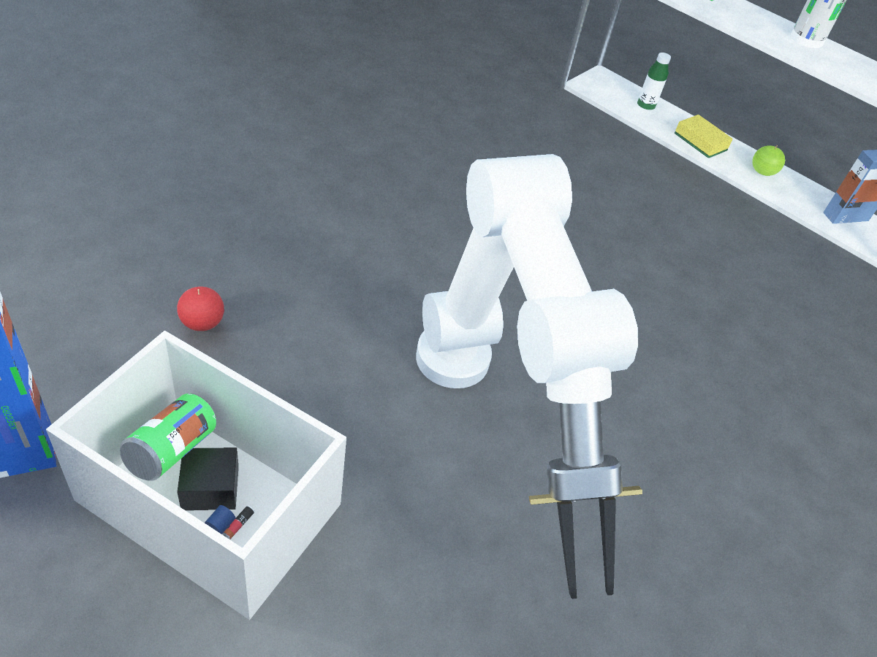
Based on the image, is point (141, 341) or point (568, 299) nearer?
point (568, 299)

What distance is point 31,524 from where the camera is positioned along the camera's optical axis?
1050 millimetres

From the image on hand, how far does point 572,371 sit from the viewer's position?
862 millimetres

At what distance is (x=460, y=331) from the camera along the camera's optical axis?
1216mm

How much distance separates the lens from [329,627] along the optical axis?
1.012 meters

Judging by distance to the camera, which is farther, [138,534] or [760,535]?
[760,535]

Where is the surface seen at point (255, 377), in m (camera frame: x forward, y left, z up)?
(1.260, 0.291, -0.078)

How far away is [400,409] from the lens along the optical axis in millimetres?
1256

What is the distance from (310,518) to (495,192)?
18.93 inches

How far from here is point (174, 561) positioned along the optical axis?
1017 millimetres

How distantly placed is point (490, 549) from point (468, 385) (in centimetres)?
28.5

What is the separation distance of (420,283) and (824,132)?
1234mm

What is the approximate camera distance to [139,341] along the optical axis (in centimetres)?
127.7

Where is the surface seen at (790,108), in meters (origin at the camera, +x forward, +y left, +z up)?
(2.079, -0.923, 0.578)

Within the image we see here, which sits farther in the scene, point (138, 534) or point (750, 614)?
point (750, 614)

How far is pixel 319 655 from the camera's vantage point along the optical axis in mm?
987

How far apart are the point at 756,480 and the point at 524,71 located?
1212 millimetres
